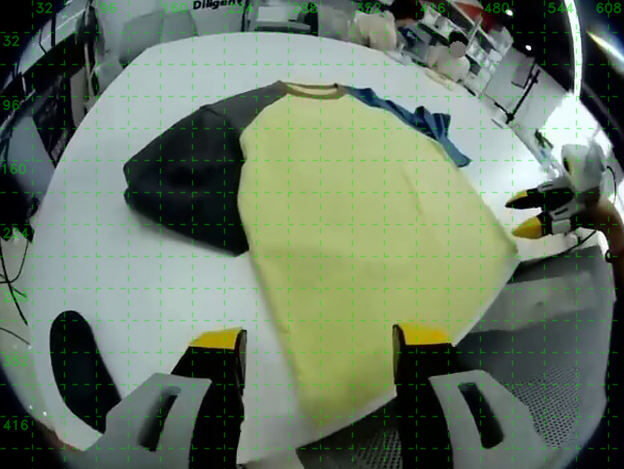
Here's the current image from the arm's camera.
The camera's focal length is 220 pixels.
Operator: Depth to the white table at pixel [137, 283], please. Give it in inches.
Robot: 5.2 in
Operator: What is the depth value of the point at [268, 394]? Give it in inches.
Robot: 4.7 in
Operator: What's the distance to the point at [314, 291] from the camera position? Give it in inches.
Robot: 6.3 in
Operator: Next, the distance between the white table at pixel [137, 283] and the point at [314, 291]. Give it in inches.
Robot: 5.7 in
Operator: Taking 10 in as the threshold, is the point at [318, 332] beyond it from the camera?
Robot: No
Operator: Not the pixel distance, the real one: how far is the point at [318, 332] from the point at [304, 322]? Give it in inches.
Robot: 0.5 in
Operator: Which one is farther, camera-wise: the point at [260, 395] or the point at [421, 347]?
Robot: The point at [260, 395]
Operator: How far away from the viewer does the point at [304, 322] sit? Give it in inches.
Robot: 5.8 in
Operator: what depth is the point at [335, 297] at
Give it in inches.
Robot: 6.4 in
